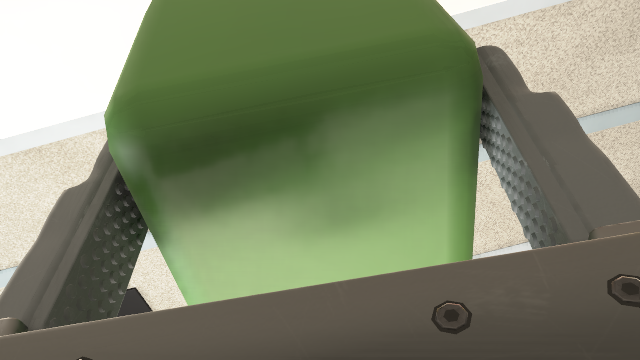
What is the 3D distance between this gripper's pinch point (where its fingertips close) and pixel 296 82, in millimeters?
45

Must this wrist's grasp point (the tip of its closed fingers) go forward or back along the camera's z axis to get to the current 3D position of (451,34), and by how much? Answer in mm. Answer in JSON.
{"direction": "back", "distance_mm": 42}

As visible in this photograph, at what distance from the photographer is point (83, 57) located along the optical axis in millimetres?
384

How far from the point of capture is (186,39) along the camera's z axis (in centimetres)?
12.8

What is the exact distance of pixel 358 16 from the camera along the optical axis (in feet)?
0.403

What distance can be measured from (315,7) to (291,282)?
0.074m

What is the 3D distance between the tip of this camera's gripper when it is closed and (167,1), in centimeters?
5.4

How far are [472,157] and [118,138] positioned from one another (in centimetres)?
8.3

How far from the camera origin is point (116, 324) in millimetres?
74

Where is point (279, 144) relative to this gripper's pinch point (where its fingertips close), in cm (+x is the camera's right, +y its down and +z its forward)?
(-0.4, 1.2, -4.1)

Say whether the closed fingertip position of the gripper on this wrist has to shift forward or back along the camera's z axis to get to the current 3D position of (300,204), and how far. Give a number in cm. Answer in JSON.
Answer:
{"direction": "back", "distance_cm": 2.9}

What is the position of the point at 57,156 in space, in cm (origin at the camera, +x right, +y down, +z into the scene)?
(-71.8, -6.4, 138.2)

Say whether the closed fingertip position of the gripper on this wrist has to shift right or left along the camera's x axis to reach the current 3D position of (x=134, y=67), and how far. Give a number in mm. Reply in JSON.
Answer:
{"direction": "left", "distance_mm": 40}

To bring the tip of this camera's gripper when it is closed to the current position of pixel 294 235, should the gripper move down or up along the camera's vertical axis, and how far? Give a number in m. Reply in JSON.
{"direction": "down", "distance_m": 0.034}

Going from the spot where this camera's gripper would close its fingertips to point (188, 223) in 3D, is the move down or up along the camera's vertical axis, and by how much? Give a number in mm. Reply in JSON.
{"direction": "down", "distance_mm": 30}

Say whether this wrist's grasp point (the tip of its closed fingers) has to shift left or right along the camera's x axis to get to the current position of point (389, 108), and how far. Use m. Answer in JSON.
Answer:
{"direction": "right", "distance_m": 0.020}

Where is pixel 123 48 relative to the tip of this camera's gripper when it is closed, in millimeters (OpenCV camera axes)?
(-144, -80, 230)

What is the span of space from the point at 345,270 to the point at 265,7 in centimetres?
7.5

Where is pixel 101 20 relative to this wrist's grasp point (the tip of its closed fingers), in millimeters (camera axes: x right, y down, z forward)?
(-155, -97, 215)

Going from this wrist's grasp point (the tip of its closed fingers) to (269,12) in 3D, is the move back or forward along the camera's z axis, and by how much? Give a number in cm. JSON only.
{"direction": "back", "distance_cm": 1.9}
